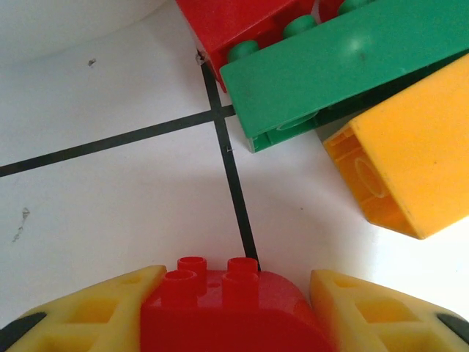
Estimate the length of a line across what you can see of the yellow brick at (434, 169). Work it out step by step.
Real span ≈ 3.1 cm
Edge pixels: (393, 96), (462, 218)
Span in the image = √((462 − 393)² + (218 − 96)²) = 140 px
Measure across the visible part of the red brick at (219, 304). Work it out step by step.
Real span ≈ 4.3 cm
Edge pixels: (142, 304), (308, 304)
Span in the image = 308 − 142 = 166 px
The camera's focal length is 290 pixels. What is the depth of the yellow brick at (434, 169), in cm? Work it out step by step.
Depth = focal length × real span / span in the image = 290 × 3.1 / 140 = 6.4 cm
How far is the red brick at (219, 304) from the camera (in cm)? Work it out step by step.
Depth = focal length × real span / span in the image = 290 × 4.3 / 166 = 7.5 cm
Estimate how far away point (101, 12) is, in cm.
9.0
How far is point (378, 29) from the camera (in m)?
0.067
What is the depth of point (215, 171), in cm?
10.1
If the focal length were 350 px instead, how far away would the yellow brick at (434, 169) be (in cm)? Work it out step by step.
Depth = focal length × real span / span in the image = 350 × 3.1 / 140 = 7.8 cm
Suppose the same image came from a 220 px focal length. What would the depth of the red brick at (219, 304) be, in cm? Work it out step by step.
Depth = focal length × real span / span in the image = 220 × 4.3 / 166 = 5.7 cm
